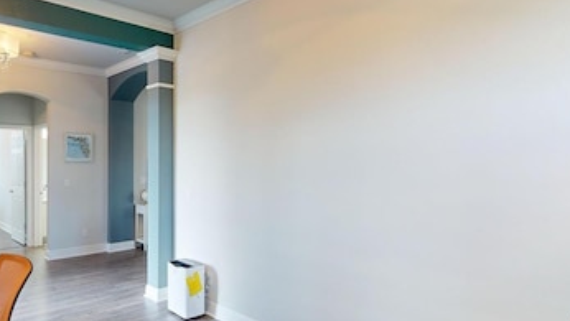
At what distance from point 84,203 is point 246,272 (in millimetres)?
3412

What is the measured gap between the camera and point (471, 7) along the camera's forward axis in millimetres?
2249

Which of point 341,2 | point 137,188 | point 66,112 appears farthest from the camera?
point 137,188

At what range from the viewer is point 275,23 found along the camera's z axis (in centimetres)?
303

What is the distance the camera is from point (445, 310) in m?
2.34

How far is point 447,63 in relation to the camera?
2.32 metres

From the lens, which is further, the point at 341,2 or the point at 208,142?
the point at 208,142

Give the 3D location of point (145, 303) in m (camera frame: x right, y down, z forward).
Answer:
(-1.39, 1.43, 3.67)

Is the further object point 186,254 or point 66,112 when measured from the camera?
point 66,112

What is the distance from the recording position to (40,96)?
482cm

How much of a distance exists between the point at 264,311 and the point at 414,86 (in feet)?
6.51

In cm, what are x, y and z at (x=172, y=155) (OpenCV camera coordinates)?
(-118, -5, 386)

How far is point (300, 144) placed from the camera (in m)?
2.91

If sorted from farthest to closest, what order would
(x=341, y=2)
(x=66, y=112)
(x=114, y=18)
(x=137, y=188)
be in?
1. (x=137, y=188)
2. (x=66, y=112)
3. (x=114, y=18)
4. (x=341, y=2)

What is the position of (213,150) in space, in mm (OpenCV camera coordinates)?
(-683, -91, 3528)

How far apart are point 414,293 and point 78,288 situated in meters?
3.38

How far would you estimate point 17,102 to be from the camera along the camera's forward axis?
18.1 feet

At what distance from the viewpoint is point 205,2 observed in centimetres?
335

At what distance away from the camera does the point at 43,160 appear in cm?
573

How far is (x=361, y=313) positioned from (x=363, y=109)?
4.20 feet

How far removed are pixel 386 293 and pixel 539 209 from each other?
900mm

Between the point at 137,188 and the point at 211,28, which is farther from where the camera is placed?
the point at 137,188

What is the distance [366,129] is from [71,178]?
14.8 feet
